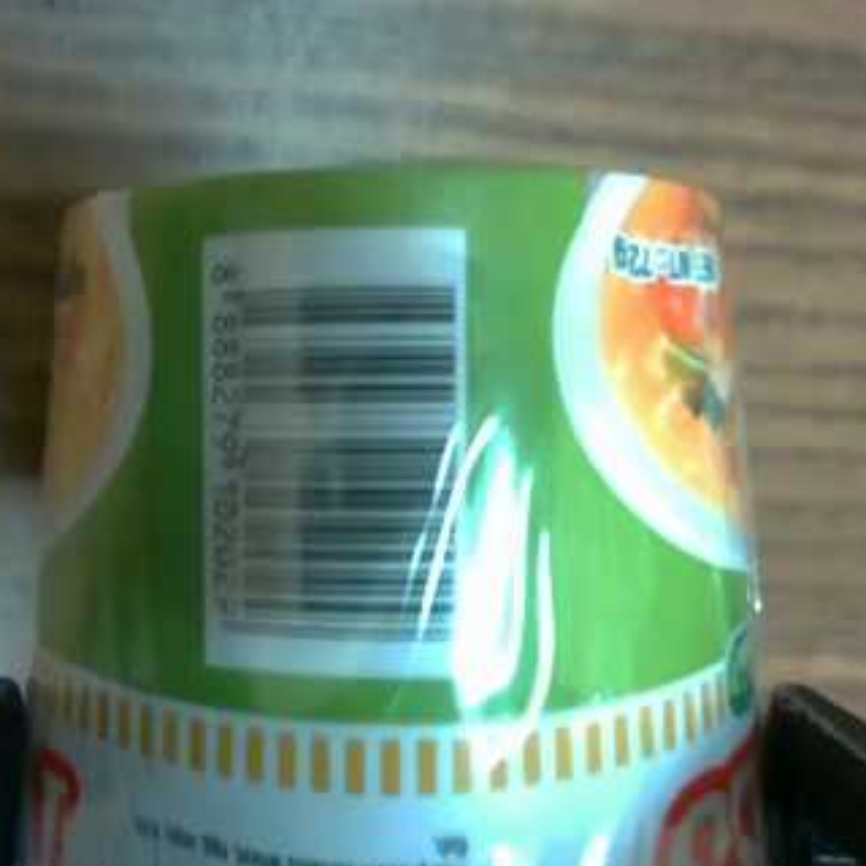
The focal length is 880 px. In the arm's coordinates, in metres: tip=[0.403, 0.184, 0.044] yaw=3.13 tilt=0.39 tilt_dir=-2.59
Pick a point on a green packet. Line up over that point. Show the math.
Green packet: at (404, 604)
Going straight down, the gripper lands at: (293, 563)
Gap right in the image: about -0.007 m, after correcting for the viewing angle (in raw pixels, the point is right of the landing spot)
Gap up in the image: about 0.028 m, after correcting for the viewing angle (in raw pixels, the point is below the landing spot)
Image right, in the arm's axes = (cos(yaw), sin(yaw)) = (cos(3.13), sin(3.13)) = (-1.000, 0.012)
Image up, in the arm's axes = (-sin(yaw), cos(yaw)) = (-0.012, -1.000)
Move = gap right * image right + gap up * image up = -0.007 * (-1.000, 0.012) + 0.028 * (-0.012, -1.000) = (0.007, -0.028) m
Target = tip + move = (0.403, 0.184) + (0.007, -0.028) = (0.410, 0.156) m
Distance to move = sqrt(0.007^2 + (-0.028)^2) = 0.029 m
Lined up already (within 0.02 m)? 0.029 >= 0.02, so no
